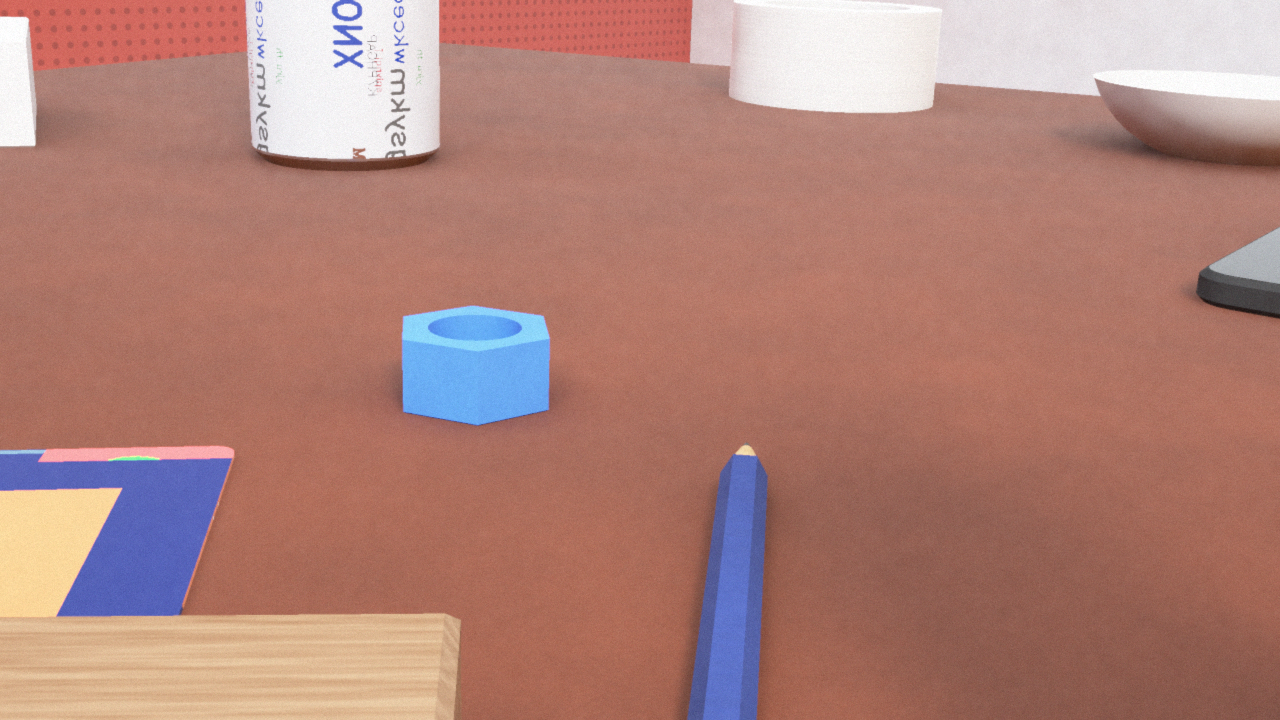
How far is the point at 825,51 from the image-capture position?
678 millimetres

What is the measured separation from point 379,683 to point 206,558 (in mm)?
80

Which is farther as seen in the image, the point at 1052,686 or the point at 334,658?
the point at 1052,686

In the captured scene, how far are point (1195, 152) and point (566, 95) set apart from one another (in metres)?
0.304

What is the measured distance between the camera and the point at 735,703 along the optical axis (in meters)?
0.146

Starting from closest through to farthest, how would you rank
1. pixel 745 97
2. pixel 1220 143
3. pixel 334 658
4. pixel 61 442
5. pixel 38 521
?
pixel 334 658 → pixel 38 521 → pixel 61 442 → pixel 1220 143 → pixel 745 97

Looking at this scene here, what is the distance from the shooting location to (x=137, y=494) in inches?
8.15

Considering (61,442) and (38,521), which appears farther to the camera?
(61,442)

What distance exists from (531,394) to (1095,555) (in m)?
0.099

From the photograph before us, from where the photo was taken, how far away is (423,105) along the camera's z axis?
486 millimetres

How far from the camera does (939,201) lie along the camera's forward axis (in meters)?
0.464

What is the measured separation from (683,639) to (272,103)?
34.9cm

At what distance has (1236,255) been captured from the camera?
36.0 centimetres

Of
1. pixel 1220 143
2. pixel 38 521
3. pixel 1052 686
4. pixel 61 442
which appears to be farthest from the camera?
pixel 1220 143

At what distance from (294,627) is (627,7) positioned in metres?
4.330

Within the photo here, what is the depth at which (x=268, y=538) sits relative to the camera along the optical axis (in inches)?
7.72

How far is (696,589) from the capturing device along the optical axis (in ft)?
0.610

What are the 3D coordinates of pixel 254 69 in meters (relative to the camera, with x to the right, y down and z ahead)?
(-0.131, -0.099, 0.477)

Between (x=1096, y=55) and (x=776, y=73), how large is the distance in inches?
129.40

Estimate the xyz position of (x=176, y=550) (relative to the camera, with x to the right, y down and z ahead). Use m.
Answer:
(-0.063, 0.026, 0.190)

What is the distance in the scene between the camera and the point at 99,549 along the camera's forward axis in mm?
189

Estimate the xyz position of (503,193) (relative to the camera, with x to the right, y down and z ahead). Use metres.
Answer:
(-0.044, -0.053, 0.450)
